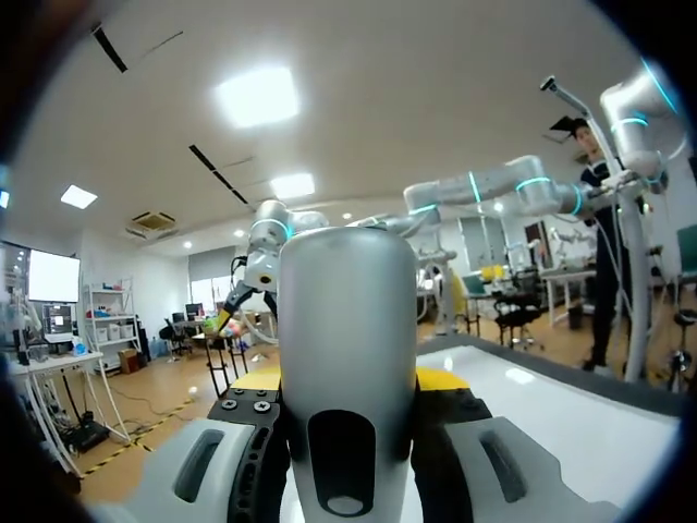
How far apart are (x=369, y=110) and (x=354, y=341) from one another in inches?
94.60

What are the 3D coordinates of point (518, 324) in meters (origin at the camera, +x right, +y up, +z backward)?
(1.692, -0.559, -1.877)

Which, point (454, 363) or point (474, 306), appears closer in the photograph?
point (454, 363)

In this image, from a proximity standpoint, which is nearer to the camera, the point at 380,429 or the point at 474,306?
the point at 380,429

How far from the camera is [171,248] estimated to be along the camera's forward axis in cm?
410.4

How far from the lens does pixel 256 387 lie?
75mm

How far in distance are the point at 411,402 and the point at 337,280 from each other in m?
0.054

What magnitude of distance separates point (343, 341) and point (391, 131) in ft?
8.929

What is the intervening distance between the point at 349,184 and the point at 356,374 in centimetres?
370.4

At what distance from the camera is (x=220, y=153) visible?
6.515 feet

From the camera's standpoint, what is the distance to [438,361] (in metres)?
0.578

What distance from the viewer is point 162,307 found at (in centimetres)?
385.3

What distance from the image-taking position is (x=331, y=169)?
116.53 inches

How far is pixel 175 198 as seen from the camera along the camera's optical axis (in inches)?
99.21

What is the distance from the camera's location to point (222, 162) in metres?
2.173

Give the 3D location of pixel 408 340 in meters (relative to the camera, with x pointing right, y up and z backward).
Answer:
(0.020, -0.025, -0.078)

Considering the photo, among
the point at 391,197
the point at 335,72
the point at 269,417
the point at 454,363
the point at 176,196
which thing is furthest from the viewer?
the point at 391,197

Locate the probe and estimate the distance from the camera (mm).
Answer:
[345,293], 72 mm
